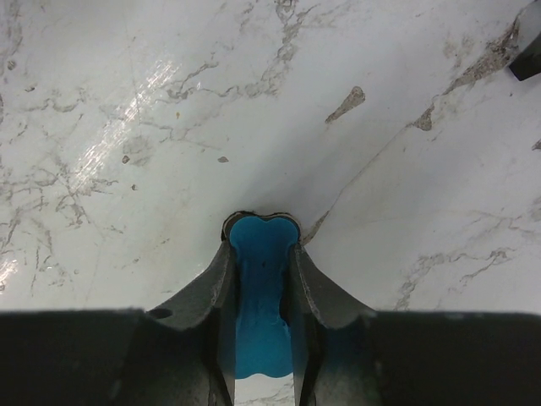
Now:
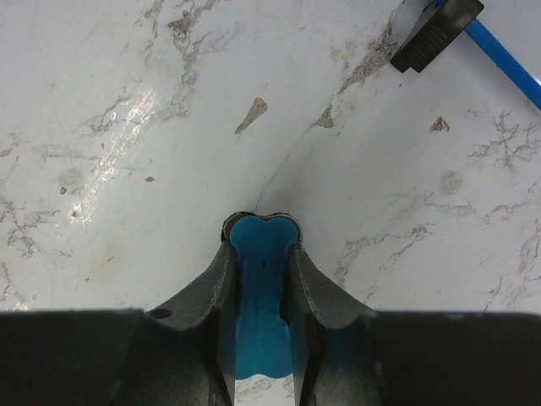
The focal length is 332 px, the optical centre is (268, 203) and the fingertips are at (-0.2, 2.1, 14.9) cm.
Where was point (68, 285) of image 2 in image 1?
[115, 264]
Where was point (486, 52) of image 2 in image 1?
out of view
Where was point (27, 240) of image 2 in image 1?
[77, 209]
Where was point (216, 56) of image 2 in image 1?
[320, 32]
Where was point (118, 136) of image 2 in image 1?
[197, 107]
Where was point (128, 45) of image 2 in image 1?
[225, 5]
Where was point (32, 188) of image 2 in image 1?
[92, 151]
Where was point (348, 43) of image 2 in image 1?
[465, 39]
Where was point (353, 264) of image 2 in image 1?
[422, 280]
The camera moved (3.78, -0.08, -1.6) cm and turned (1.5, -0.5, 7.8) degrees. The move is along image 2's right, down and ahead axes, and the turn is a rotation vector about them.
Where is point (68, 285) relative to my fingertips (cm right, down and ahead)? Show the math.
In image 1: (115, 264)
Lens distortion: small
With the camera's turn undone = (115, 264) rotated by (-1.5, 0.5, -7.8) degrees = (128, 293)
Disparity in x = 128 − 68 = 60 px
Pixels from centre = 128 − 268 = -140 px
Depth = (focal length × move right − pixels from centre × move ahead) / disparity = (332 × 3.78 − (-140) × (-1.6)) / 60 = (1254.96 − 224) / 60 = 1030.96 / 60 = 17.2 cm
Right of the camera = (x − centre x) × depth / focal length = (68 − 268) × 17.2 / 332 = -10.4 cm
Down from the camera = (y − centre y) × depth / focal length = (285 − 203) × 17.2 / 332 = 4.2 cm
From the fingertips = (right, down, depth) − fingertips = (-10.4, 4.2, 17.2) − (-0.2, 2.1, 14.9) = (-10.2, 2.1, 2.3) cm
If I closed now, would that point be between the fingertips? no
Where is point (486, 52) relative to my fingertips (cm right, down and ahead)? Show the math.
In image 1: out of view, so can't triangulate
Depth by eye ≈ 14.2 cm
Right of the camera = (x − centre x) × depth / focal length = (486 − 268) × 14.2 / 332 = 9.3 cm
Down from the camera = (y − centre y) × depth / focal length = (52 − 203) × 14.2 / 332 = -6.5 cm
From the fingertips = (right, down, depth) − fingertips = (9.3, -6.5, 14.2) − (-0.2, 2.1, 14.9) = (9.5, -8.6, -0.7) cm
If I closed now, would that point be between the fingertips? no
